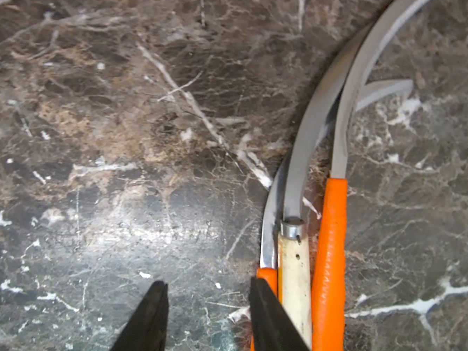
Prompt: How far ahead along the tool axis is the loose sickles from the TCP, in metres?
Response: Close to 0.051 metres.

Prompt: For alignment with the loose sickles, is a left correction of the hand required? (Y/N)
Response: N

